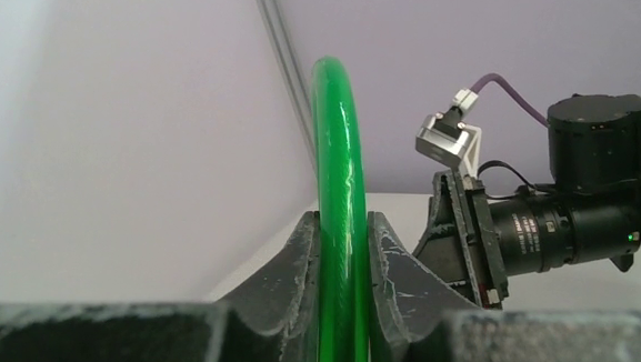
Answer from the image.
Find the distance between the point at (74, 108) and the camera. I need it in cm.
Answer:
64.8 cm
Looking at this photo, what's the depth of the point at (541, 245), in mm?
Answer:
325 mm
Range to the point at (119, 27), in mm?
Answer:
694 mm
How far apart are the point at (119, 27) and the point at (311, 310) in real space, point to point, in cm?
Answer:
71.5 cm
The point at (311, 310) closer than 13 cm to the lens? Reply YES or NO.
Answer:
YES
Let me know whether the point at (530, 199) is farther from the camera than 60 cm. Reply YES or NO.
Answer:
NO
